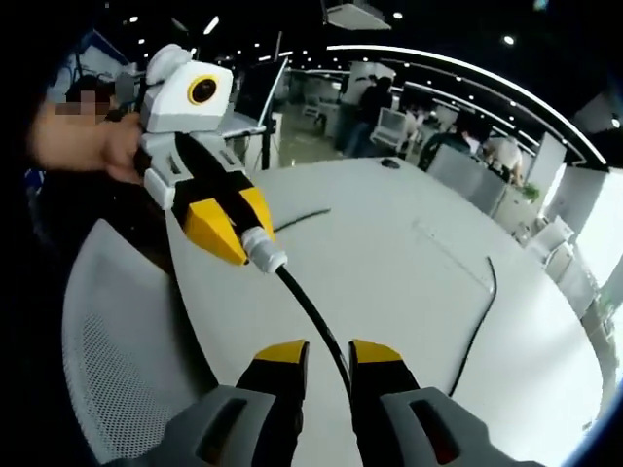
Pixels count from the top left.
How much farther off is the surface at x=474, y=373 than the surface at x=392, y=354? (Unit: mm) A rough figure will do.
157mm
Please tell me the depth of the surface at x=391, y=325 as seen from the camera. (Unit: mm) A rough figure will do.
307mm
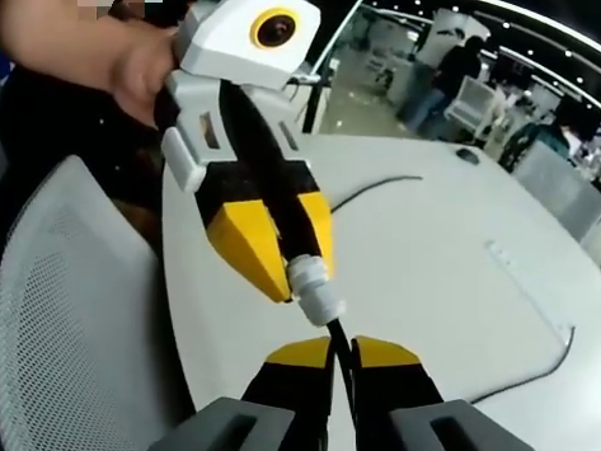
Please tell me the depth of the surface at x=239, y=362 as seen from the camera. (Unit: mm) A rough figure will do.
252mm
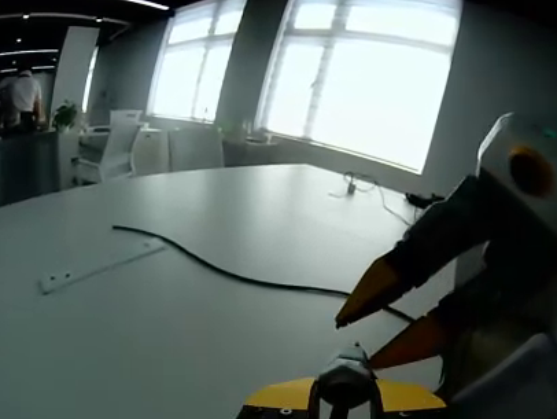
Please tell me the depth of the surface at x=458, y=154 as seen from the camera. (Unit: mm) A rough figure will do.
1905mm
